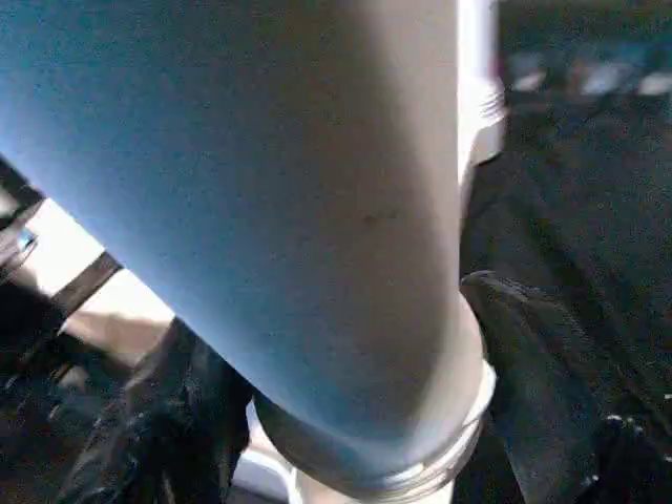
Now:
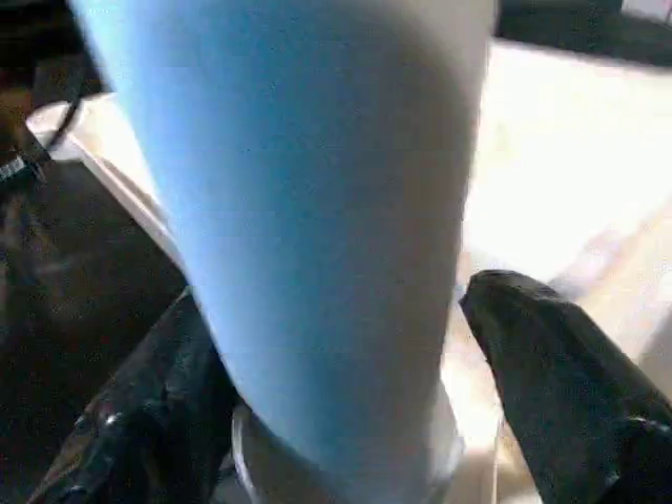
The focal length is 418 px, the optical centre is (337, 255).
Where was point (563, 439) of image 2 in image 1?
on the gripper
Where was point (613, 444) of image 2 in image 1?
on the gripper
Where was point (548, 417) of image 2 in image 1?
on the gripper
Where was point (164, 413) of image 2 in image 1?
on the gripper
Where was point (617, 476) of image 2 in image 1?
on the gripper
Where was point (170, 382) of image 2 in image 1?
on the gripper
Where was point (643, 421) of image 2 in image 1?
on the gripper
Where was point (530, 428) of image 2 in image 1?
on the gripper
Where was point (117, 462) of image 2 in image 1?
on the gripper
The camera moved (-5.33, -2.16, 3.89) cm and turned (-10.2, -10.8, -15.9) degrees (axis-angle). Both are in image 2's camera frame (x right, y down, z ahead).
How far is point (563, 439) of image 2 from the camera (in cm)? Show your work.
Same point in image 1: it moves with the camera, so can't triangulate
Estimated depth: about 6.7 cm
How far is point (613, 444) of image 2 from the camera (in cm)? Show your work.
Same point in image 1: it moves with the camera, so can't triangulate
Estimated depth: about 5.8 cm
